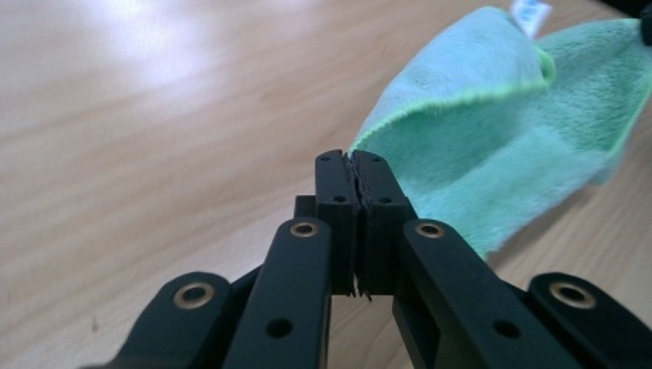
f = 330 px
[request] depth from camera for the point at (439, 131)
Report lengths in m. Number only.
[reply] 0.177
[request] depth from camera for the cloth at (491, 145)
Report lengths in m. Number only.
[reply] 0.198
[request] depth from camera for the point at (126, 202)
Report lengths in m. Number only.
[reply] 0.178
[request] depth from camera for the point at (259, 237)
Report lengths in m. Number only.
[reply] 0.178
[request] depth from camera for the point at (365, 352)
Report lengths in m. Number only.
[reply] 0.153
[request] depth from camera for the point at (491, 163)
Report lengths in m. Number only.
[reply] 0.196
